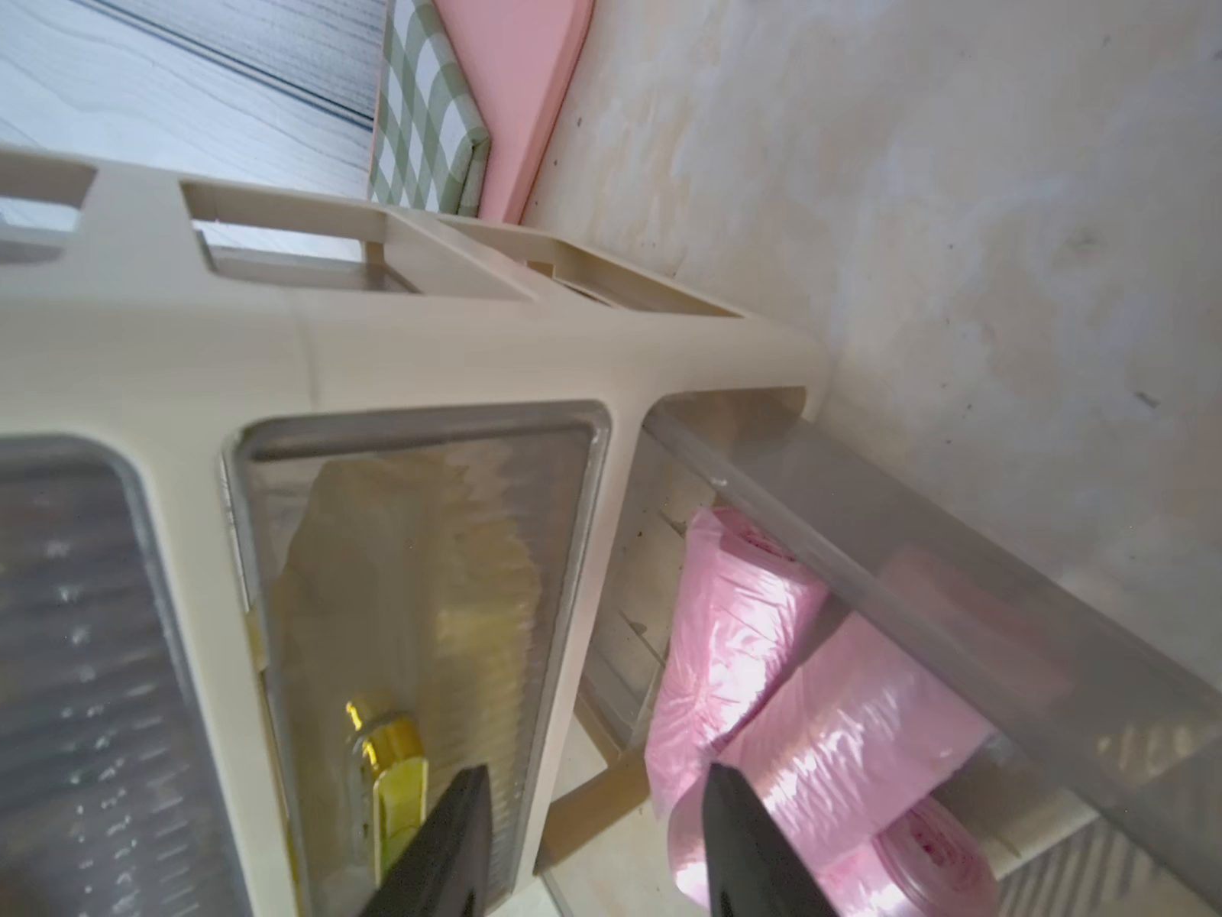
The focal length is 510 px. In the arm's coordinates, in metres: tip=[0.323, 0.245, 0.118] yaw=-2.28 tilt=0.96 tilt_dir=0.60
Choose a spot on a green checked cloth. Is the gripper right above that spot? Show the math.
Green checked cloth: at (430, 150)
Spot straight below the gripper: (799, 661)
Gap right in the image ≈ -0.281 m
Gap up in the image ≈ 0.179 m
Image right, in the arm's axes = (cos(yaw), sin(yaw)) = (cos(-2.28), sin(-2.28)) = (-0.651, -0.759)
Image up, in the arm's axes = (-sin(yaw), cos(yaw)) = (0.759, -0.651)
Move = gap right × image right + gap up × image up = -0.281 × (-0.651, -0.759) + 0.179 × (0.759, -0.651) = (0.319, 0.097) m
Target = tip + move = (0.323, 0.245) + (0.319, 0.097) = (0.642, 0.342) m
Distance to move = √(0.319² + 0.097²) = 0.333 m
Lined up (within 0.02 m)? 0.333 ≥ 0.02, so no
